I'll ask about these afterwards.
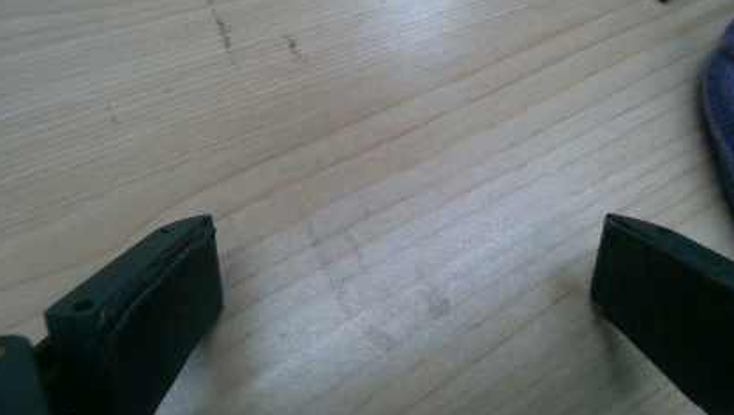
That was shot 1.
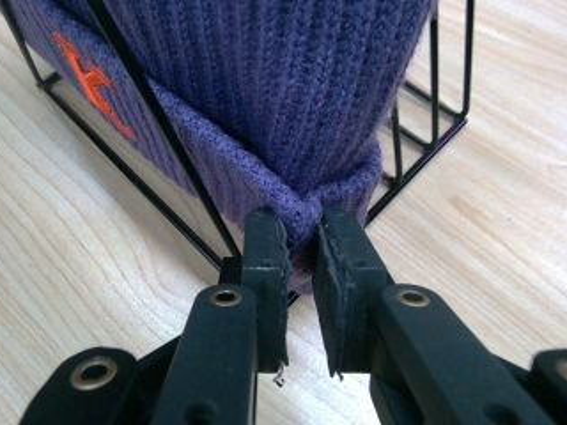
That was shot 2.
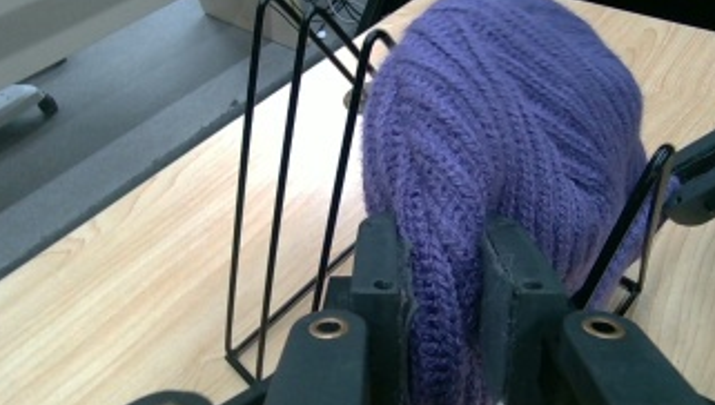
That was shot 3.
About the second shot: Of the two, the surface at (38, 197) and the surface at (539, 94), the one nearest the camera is the surface at (38, 197).
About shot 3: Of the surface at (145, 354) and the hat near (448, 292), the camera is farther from the surface at (145, 354).
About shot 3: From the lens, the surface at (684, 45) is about 423 millimetres away.
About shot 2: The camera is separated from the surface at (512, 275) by 185 millimetres.
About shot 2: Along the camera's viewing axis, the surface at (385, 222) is 193 millimetres out.
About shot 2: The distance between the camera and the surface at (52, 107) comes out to 212 millimetres.
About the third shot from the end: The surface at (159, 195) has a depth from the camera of 111 millimetres.
